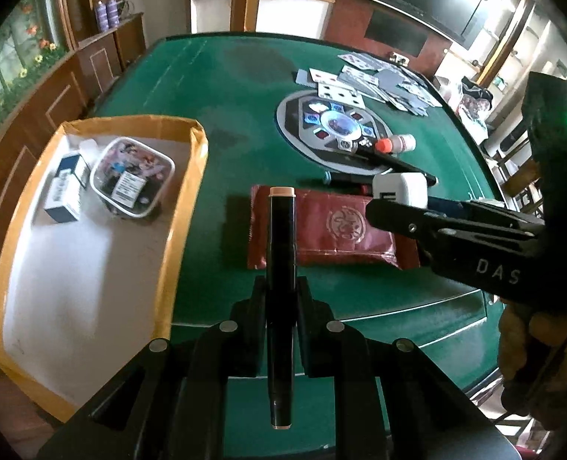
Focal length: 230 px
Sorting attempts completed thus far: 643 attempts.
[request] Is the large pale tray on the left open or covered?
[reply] The tray is open at the top, and its contents are visible.
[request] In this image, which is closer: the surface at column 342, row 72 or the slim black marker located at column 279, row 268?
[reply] slim black marker located at column 279, row 268
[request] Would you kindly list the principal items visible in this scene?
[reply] The scene contains a pale tray holding a small box and a clear container, a dark red packet, a round grey object, scattered cards, a black pen-like object and robotic gripper parts on or above a green table.
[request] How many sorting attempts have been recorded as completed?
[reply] A total of 643 attempts have been completed.
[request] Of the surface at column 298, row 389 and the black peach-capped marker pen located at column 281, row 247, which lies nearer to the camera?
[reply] black peach-capped marker pen located at column 281, row 247
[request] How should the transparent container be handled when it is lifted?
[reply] Grip its sides gently; keep level.
